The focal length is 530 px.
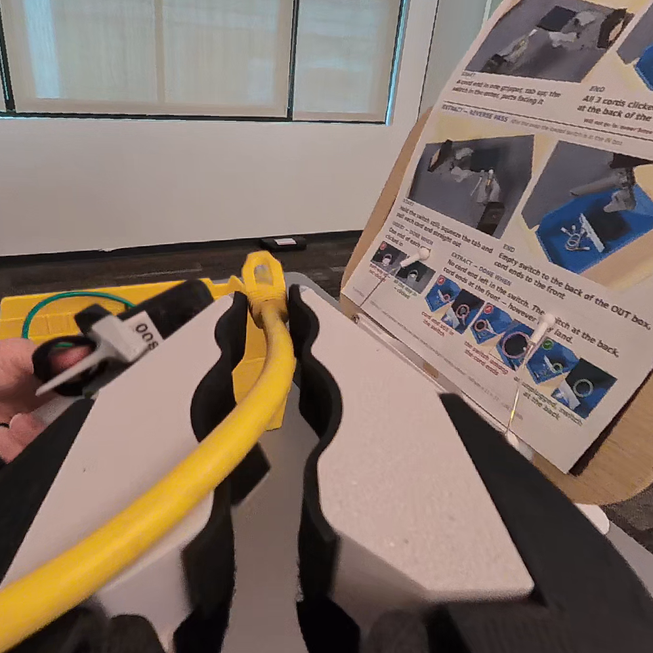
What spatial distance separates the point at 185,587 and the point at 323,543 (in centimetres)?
2.0

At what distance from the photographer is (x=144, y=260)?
2964mm

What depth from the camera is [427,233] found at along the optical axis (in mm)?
494

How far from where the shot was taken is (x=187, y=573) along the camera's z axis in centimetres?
6.8

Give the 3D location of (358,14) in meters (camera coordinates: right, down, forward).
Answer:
(0.159, -1.858, 3.229)

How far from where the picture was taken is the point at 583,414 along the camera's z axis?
1.163 feet

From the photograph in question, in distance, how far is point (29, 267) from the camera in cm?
270.5

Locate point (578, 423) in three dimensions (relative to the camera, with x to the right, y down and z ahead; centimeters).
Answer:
(15.6, 6.2, 35.4)

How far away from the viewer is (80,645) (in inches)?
2.24

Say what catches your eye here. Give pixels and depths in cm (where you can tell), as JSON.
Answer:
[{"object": "yellow bin", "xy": [249, 371]}, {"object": "green cord", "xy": [96, 294]}, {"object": "yellow ethernet cord", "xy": [119, 547]}, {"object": "tilted instruction board", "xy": [596, 185], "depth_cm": 38.0}]

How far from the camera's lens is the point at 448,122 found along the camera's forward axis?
19.46 inches

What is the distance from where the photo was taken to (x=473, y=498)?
0.258 ft
